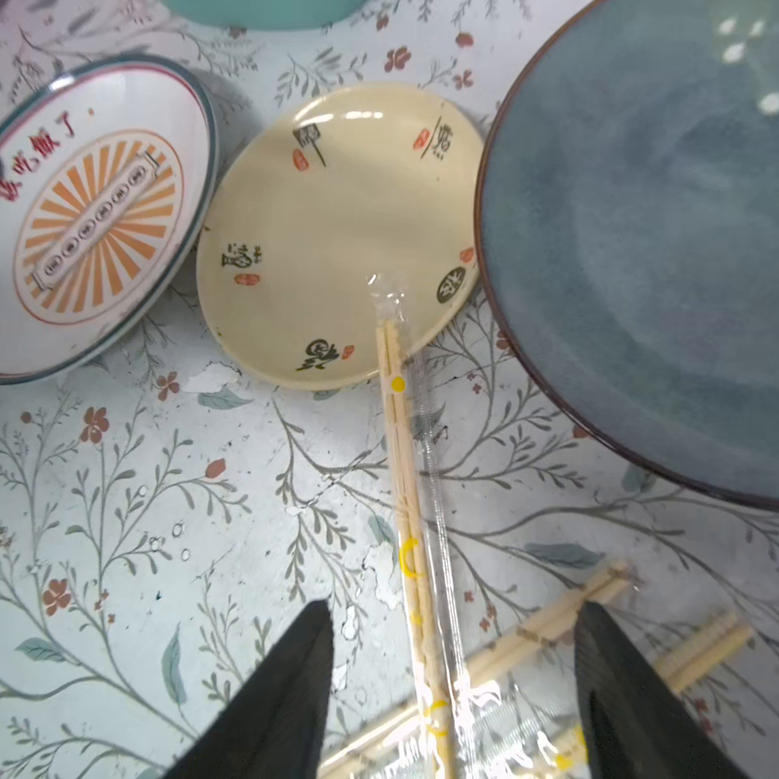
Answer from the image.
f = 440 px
the yellow plate near column 343, row 201 fingertip range (cm): 20.2
the patterned plate near column 101, row 196 approach depth from the gripper tips (cm): 22.6
TCP correction for the patterned plate near column 101, row 196 (cm): 22.2 to the left, 6.3 up
